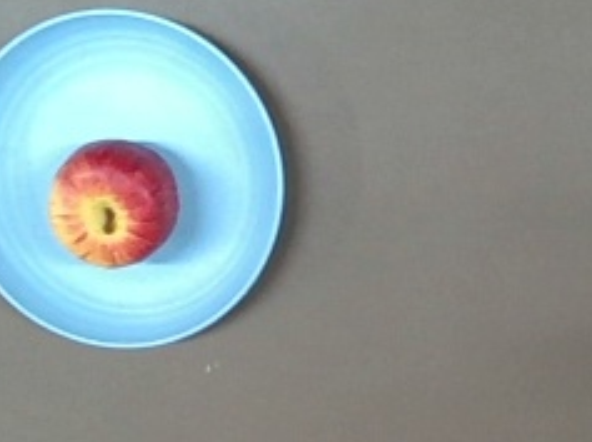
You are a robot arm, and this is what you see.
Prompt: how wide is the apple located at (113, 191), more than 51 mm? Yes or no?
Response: yes

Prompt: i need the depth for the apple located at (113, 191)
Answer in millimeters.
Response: Looking through the camera, the apple located at (113, 191) is about 525 mm away.

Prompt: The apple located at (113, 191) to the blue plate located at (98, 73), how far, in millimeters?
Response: The estimated distance from the blue plate located at (98, 73) to the apple located at (113, 191) is 90 mm.

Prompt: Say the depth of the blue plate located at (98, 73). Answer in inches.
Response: The blue plate located at (98, 73) has a depth from the camera of 22.5 in.

